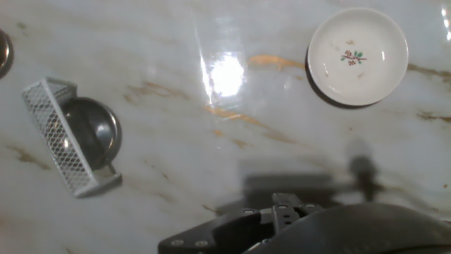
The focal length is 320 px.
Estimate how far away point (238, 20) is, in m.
0.353
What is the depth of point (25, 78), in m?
0.359
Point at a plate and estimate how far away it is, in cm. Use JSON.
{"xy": [357, 53], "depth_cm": 34.2}
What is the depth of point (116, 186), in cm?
35.8
